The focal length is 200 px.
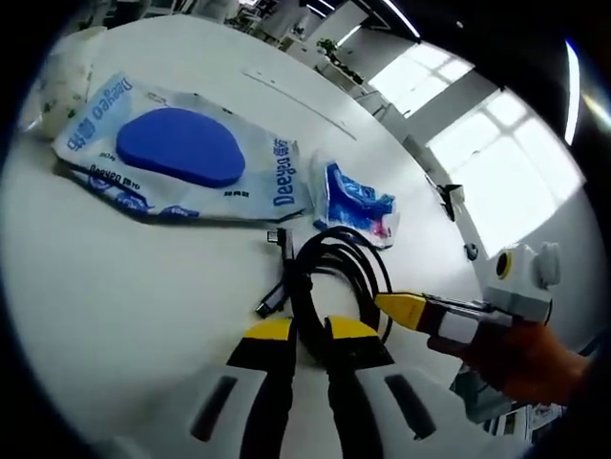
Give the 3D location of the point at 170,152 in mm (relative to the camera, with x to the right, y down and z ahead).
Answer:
(-101, -54, 110)

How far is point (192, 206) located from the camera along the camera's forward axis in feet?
0.358

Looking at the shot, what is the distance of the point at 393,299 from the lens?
6.02 inches

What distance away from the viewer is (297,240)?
0.544 feet

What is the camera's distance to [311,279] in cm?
15.5

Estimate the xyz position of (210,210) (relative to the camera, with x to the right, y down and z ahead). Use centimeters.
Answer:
(-6.4, -1.1, 11.5)

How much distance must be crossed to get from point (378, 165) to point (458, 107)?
9.901 ft

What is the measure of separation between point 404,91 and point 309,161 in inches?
160.21

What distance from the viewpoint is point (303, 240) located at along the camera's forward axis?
170 millimetres

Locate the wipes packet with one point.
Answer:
(176, 152)

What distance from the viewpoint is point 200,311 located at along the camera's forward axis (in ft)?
0.307

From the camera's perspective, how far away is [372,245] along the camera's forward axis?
0.238 metres

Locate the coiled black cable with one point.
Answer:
(329,268)

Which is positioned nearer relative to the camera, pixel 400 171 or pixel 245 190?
pixel 245 190

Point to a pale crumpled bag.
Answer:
(59, 81)

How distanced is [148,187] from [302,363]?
152 millimetres

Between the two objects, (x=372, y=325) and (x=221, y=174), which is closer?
(x=221, y=174)

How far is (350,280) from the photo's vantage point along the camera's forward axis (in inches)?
7.24

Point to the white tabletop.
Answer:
[123, 306]

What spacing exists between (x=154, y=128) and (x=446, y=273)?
24.74 inches
